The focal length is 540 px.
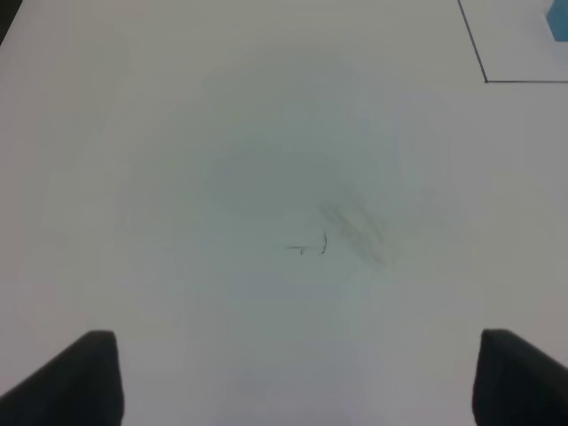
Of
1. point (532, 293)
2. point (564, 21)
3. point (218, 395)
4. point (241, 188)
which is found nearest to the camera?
point (218, 395)

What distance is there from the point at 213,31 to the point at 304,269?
305 mm

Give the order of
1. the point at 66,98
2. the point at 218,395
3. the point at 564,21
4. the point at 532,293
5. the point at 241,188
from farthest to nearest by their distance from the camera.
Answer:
the point at 564,21 > the point at 66,98 > the point at 241,188 > the point at 532,293 > the point at 218,395

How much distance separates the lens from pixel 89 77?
52.5cm

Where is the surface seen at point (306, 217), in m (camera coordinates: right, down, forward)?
(0.019, 0.007, 0.429)

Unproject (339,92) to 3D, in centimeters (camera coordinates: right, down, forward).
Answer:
(5.4, -11.3, 52.3)

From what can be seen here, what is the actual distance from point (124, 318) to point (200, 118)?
0.665ft

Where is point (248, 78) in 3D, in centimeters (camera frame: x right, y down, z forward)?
(-3.5, -12.9, 53.2)

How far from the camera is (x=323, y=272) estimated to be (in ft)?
1.309

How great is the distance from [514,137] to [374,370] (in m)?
0.262

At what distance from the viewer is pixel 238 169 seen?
46.0 cm

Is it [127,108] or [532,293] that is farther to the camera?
[127,108]

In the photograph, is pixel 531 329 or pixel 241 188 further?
pixel 241 188

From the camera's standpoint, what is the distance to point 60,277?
39.5 centimetres

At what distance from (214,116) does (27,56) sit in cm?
20.8

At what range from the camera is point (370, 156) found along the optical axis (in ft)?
1.546

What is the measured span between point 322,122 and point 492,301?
0.705 ft

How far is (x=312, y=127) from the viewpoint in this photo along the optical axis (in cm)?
49.3

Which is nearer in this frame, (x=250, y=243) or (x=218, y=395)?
(x=218, y=395)

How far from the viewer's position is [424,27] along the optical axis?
23.33 inches

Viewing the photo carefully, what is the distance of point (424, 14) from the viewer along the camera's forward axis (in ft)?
1.994

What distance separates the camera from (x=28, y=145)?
1.550 ft

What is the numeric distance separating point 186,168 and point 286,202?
0.302ft
